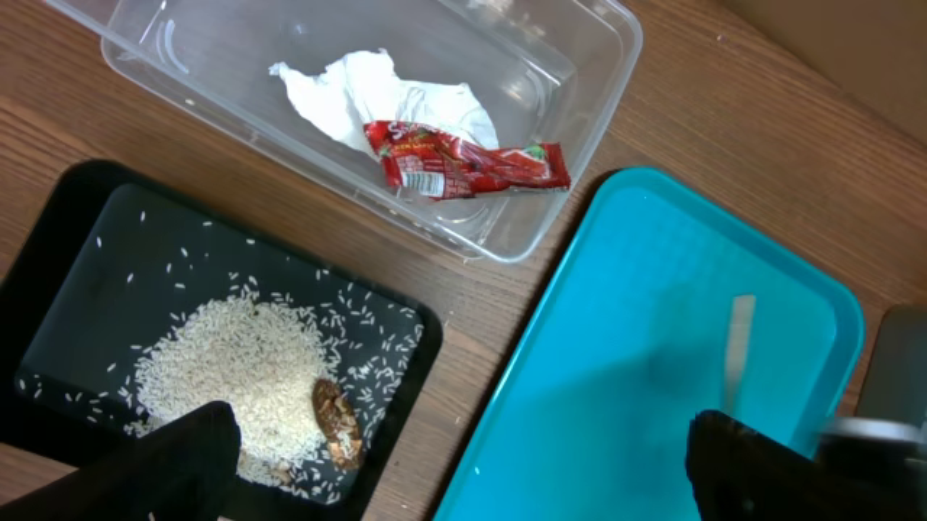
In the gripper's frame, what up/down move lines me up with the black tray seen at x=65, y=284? 8.5 centimeters down
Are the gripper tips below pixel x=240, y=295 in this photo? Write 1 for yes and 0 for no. 1
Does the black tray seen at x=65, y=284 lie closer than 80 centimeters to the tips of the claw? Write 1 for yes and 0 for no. 1
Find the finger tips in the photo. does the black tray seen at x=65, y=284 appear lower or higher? higher
